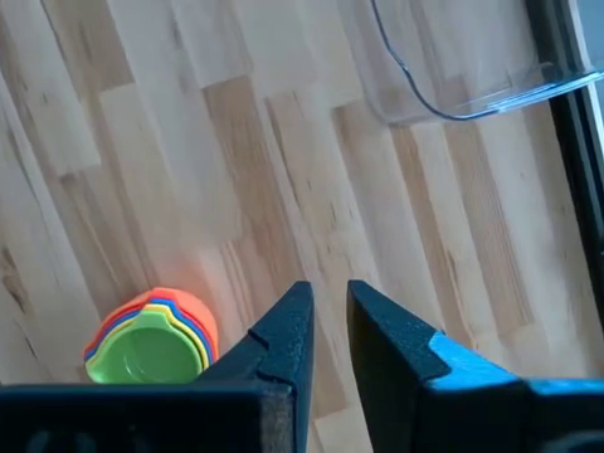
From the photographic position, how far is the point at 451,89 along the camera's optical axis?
0.337m

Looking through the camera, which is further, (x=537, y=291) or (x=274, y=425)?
(x=537, y=291)

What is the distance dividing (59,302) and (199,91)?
0.197 metres

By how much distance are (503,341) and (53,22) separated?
0.448 metres

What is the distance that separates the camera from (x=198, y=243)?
32.2 centimetres

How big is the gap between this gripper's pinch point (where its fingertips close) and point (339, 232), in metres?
0.229

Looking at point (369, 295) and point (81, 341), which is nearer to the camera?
point (369, 295)

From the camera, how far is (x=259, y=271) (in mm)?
331

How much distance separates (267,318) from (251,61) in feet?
0.912

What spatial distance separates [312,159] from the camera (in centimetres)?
32.8

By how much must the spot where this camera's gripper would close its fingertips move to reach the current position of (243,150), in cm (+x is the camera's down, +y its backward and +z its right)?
(-7.9, -21.1, -5.4)

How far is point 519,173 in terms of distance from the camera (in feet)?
1.155

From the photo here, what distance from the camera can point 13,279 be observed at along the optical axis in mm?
306

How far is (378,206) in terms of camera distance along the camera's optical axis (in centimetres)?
33.9

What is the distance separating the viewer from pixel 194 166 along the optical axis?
31.6 centimetres

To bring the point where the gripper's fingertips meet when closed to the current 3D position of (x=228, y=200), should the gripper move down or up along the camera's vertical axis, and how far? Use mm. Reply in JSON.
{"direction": "up", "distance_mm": 39}

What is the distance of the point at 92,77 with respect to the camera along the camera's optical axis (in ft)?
0.984

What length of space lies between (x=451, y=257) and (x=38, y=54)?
0.361 metres

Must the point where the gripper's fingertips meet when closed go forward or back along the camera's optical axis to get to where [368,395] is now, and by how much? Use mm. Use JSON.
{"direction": "back", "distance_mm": 24}

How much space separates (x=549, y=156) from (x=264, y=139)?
0.804ft

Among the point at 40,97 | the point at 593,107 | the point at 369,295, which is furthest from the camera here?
the point at 593,107

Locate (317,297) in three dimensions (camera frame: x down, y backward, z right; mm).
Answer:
(59, -340, 13)

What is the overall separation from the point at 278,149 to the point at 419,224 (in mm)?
133

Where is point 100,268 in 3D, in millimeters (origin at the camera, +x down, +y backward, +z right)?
(33, -314, -158)

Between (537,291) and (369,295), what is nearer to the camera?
(369,295)

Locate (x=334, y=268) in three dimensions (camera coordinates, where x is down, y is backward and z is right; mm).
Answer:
(35, -339, 26)

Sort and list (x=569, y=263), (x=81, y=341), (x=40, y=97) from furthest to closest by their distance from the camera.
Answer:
(x=569, y=263) > (x=81, y=341) > (x=40, y=97)
